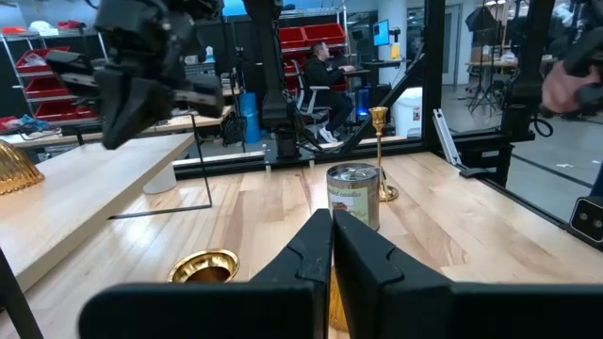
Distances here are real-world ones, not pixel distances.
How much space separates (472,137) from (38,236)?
86.6cm

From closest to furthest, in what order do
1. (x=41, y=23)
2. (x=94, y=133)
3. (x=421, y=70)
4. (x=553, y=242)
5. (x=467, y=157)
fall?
(x=553, y=242), (x=421, y=70), (x=467, y=157), (x=94, y=133), (x=41, y=23)

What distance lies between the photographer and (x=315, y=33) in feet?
13.945

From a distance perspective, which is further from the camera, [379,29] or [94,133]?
[379,29]

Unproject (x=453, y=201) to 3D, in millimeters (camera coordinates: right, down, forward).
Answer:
(256, 49, 519)

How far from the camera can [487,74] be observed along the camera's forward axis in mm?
3854

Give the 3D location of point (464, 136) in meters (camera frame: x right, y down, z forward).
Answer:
(0.433, -0.098, 0.816)

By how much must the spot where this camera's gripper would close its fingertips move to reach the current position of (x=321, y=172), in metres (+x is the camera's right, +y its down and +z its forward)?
(0.031, -0.019, 0.599)

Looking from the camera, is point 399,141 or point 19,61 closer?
point 399,141

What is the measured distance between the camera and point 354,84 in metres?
4.166

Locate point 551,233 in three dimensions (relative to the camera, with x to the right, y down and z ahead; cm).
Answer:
(33.6, 8.2, 40.9)

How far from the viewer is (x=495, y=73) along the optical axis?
3817mm

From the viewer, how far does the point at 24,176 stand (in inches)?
13.40

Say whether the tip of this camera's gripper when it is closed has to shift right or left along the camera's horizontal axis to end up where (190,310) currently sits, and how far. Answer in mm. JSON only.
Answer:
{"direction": "left", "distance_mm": 23}

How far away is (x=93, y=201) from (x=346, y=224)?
0.272 meters

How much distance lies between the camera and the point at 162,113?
34.7 cm

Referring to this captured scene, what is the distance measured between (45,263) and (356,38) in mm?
4585

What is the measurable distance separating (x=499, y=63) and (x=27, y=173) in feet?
14.860

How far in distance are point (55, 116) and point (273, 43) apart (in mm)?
5228

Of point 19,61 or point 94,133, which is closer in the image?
point 94,133

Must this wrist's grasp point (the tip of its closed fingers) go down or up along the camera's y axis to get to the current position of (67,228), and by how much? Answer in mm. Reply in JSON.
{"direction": "down", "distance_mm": 23}

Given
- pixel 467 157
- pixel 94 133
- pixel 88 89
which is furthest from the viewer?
pixel 94 133

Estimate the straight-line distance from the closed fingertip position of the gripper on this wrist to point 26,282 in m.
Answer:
0.194

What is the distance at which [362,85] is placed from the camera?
421.4cm

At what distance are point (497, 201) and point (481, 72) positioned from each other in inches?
159.98

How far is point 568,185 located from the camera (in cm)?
221.3

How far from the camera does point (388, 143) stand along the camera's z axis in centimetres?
82.0
